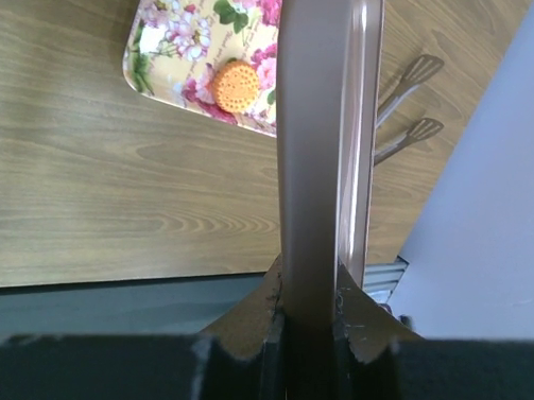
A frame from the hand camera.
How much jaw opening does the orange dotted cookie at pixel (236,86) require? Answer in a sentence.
Width-wise, the orange dotted cookie at pixel (236,86) comes in at 4.8cm.
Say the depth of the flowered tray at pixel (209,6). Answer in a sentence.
The flowered tray at pixel (209,6) lies at roughly 34.7cm from the camera.
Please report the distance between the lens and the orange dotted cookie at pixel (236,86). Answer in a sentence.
In this image, the depth of the orange dotted cookie at pixel (236,86) is roughly 39.0cm.
